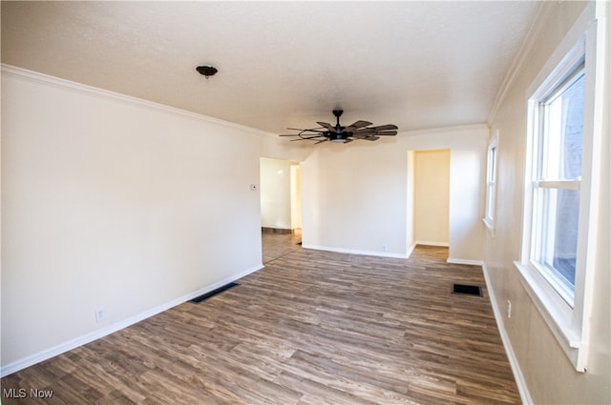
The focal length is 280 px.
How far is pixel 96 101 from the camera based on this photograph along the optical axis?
9.32 feet

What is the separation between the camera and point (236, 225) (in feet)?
15.3

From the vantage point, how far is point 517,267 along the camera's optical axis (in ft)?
6.72

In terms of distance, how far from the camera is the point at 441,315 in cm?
321

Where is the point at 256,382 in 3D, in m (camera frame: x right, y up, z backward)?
(-0.39, -1.42, -2.21)

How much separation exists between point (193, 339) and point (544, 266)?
9.96 ft

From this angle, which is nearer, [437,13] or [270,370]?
[437,13]

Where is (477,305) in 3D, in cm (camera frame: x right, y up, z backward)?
(213, -127, -347)

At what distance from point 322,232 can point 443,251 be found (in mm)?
2722

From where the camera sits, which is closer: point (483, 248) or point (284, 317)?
point (284, 317)

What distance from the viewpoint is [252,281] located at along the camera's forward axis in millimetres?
4523

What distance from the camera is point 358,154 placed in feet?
19.7

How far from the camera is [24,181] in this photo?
7.90 ft

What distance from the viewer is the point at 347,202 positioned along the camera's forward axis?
619 cm

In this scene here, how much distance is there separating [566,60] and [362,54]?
124cm

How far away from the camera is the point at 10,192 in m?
2.33

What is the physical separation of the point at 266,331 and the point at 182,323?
1.00 m

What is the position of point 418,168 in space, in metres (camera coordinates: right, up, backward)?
(2.74, 0.83, -6.80)

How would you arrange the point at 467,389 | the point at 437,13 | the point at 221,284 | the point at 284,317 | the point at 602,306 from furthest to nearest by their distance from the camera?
the point at 221,284 → the point at 284,317 → the point at 467,389 → the point at 437,13 → the point at 602,306

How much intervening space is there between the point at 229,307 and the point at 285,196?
550 centimetres

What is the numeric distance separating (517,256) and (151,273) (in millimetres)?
3766

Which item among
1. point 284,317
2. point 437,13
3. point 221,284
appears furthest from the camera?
point 221,284

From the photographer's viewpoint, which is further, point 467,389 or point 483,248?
point 483,248
